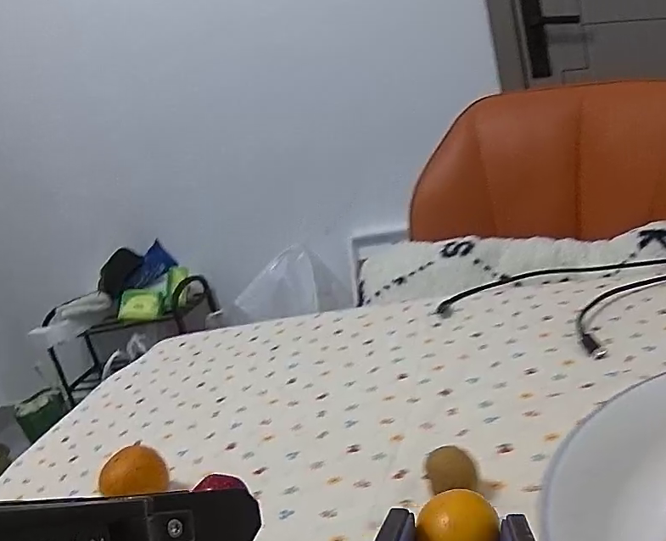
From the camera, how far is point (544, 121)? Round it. 0.89 m.
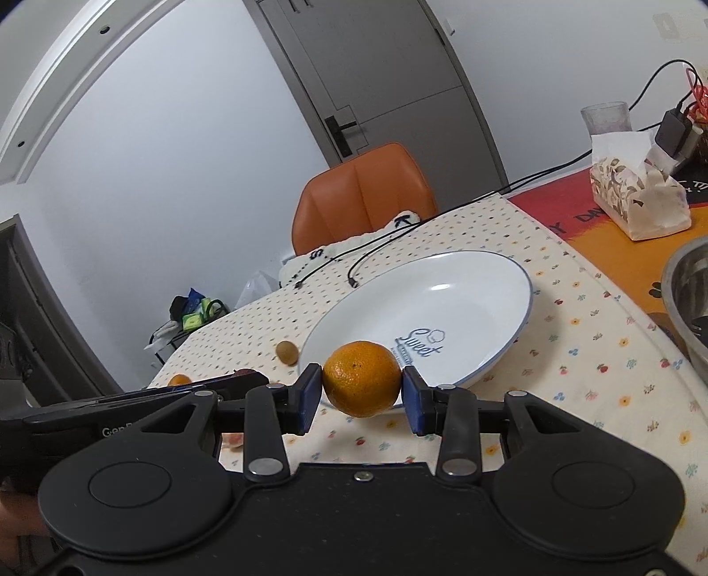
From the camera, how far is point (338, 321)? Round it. 0.34 m.
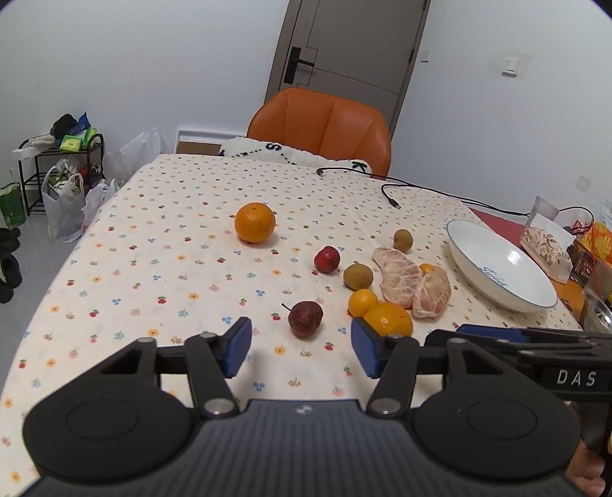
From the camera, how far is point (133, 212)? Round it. 0.28 m.
